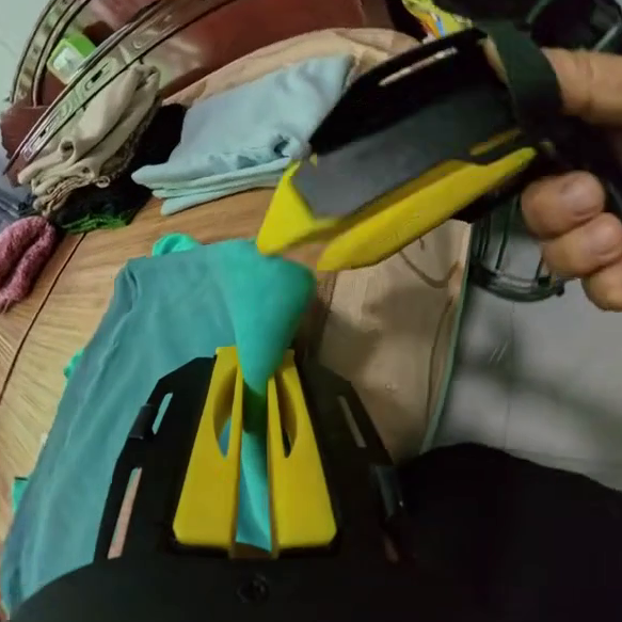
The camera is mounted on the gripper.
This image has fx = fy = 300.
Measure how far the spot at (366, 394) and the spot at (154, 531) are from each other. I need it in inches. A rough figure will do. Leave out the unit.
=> 8
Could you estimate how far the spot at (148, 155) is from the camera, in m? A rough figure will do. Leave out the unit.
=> 0.54
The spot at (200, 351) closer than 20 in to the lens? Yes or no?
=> Yes.
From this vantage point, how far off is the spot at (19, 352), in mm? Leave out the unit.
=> 494
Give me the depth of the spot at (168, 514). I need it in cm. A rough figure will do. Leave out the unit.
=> 5
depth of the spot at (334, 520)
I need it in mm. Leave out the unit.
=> 60
